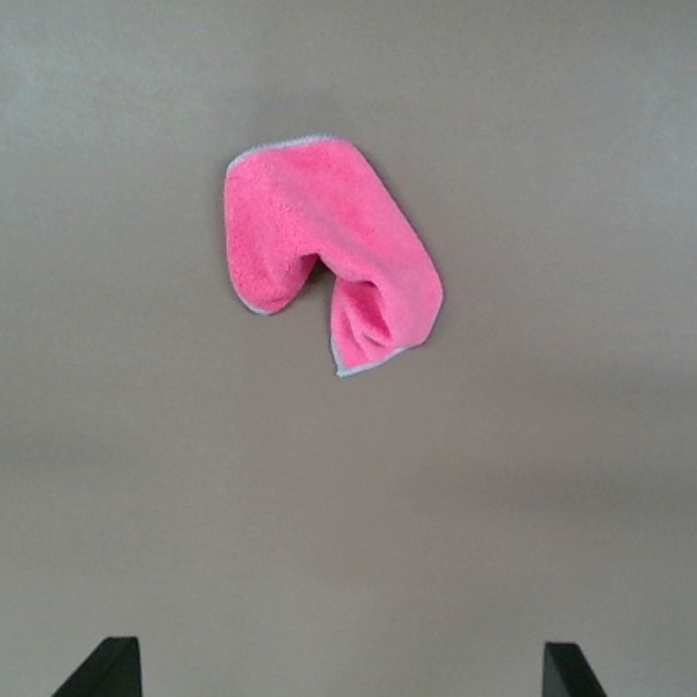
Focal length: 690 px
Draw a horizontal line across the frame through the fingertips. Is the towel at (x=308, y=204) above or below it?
Above.
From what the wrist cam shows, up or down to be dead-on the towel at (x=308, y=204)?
Up.
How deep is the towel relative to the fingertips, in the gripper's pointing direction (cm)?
36.1 centimetres.
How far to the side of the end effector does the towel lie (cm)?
Left by 4.8 centimetres.
